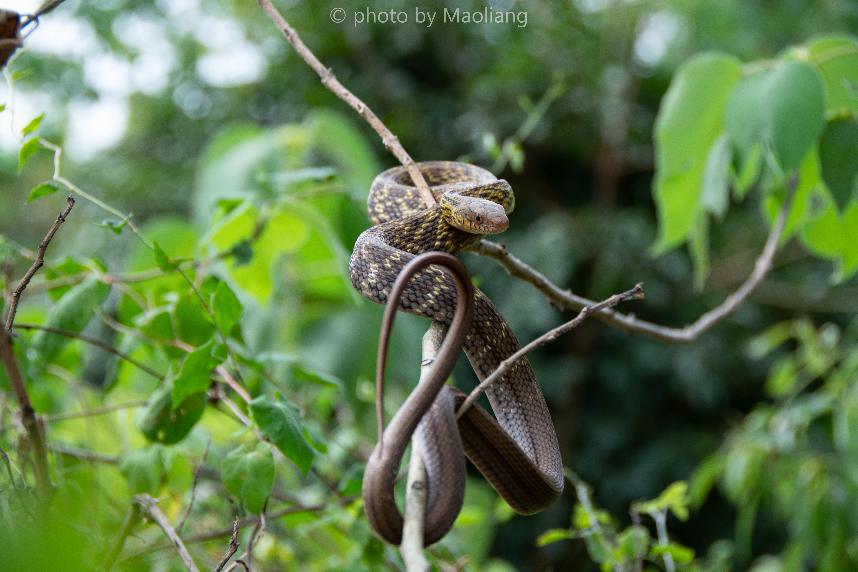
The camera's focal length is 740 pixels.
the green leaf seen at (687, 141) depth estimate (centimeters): 44.1
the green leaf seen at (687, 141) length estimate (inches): 4.9
